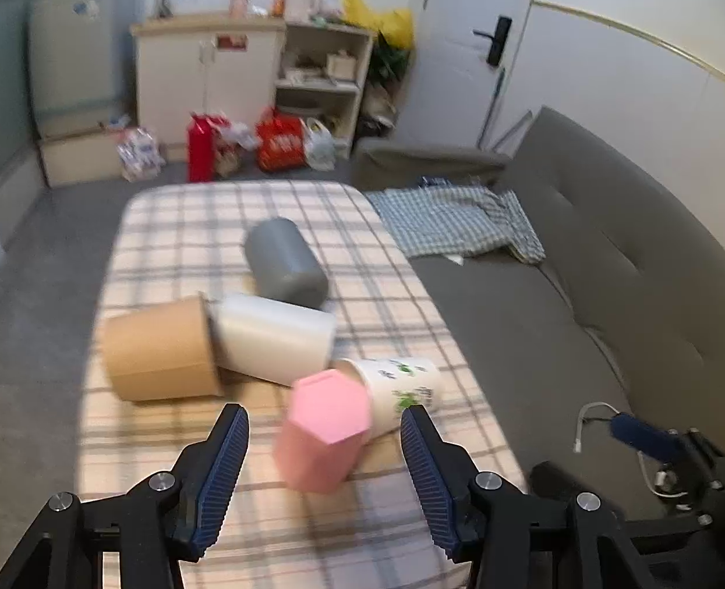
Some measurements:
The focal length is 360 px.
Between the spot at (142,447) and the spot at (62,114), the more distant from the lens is the spot at (62,114).
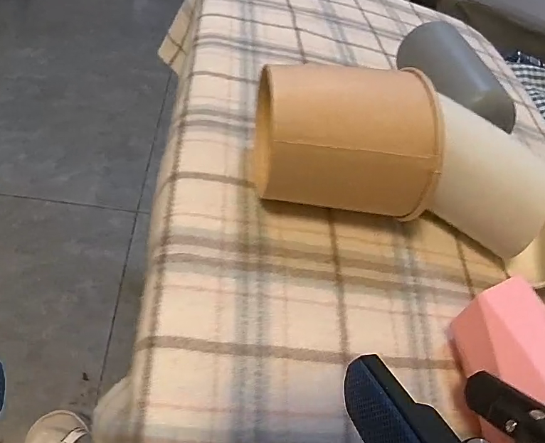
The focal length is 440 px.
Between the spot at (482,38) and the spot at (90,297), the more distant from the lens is the spot at (90,297).
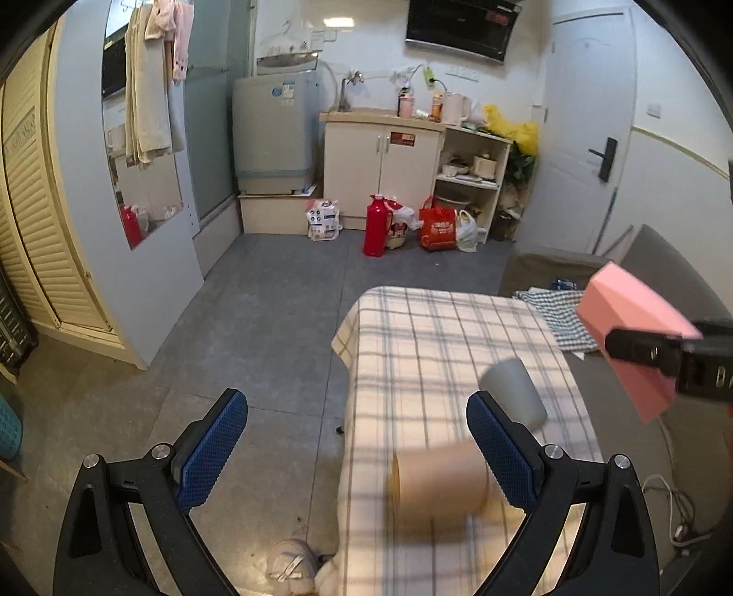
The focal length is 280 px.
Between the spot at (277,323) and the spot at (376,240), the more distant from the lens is the spot at (376,240).
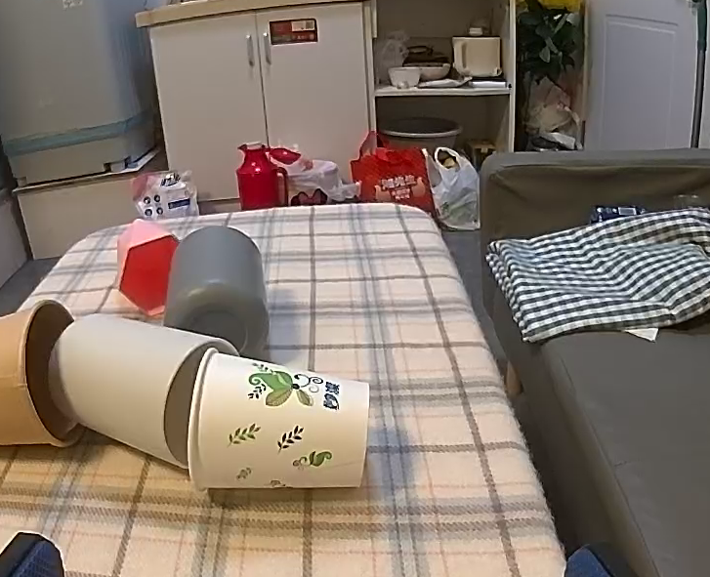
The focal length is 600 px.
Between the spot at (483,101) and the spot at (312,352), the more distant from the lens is the spot at (483,101).
